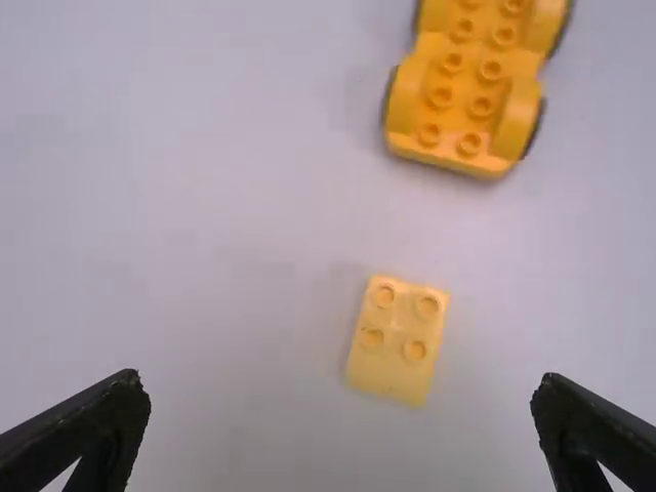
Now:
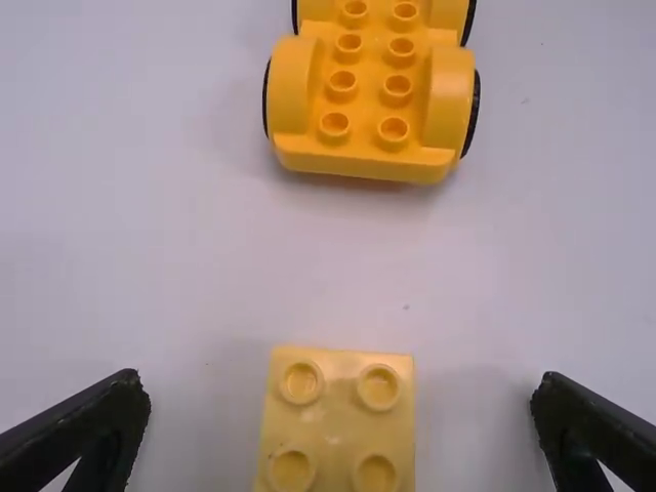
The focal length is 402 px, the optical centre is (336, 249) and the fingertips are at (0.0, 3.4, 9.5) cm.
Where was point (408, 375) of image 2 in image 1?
[445, 304]
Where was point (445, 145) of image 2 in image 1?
[506, 156]
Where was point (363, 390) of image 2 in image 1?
[418, 306]
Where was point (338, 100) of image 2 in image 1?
[437, 110]
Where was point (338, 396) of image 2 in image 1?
[404, 307]
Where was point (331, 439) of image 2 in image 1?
[397, 327]
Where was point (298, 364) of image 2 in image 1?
[385, 286]
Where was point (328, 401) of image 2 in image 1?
[398, 308]
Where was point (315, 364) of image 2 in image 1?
[394, 288]
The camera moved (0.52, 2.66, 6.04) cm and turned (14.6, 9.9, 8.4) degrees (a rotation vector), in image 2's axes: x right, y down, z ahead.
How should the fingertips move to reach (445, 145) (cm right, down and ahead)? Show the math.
Same point in image 1: (506, 156)
Lens distortion: small
Corrected for the turn = (506, 156) rotated by (-14.6, -9.9, -8.4) degrees = (418, 245)
Disparity in y = 245 - 145 = 100 px
Pixels from centre = 245 - 249 = -4 px
Depth = (focal length * move down - pixels from centre * move ahead) / disparity = (402 * 2.66 - (-4) * 6.04) / 100 = (1069.32 - (-24.16)) / 100 = 1093.48 / 100 = 10.9 cm
Right of the camera = (x - centre x) * depth / focal length = (445 - 336) * 10.9 / 402 = 3.0 cm
Down from the camera = (y - centre y) * depth / focal length = (145 - 249) * 10.9 / 402 = -2.8 cm
From the fingertips = (right, down, depth) - fingertips = (3.0, -2.8, 10.9) - (0.0, 3.4, 9.5) = (3.0, -6.2, 1.4) cm
If I closed now, would that point be between the fingertips? no
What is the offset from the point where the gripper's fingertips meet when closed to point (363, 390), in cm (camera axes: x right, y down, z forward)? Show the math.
Same point in image 1: (418, 306)
Lens distortion: small, but the shift is too small to rely on once the turn is undone
Depth by eye: about 8.3 cm
Right of the camera = (x - centre x) * depth / focal length = (363 - 336) * 8.3 / 402 = 0.6 cm
Down from the camera = (y - centre y) * depth / focal length = (390 - 249) * 8.3 / 402 = 2.9 cm
From the fingertips = (right, down, depth) - fingertips = (0.6, 2.9, 8.3) - (0.0, 3.4, 9.5) = (0.6, -0.5, -1.2) cm
If I closed now, would that point be between the fingertips? maybe
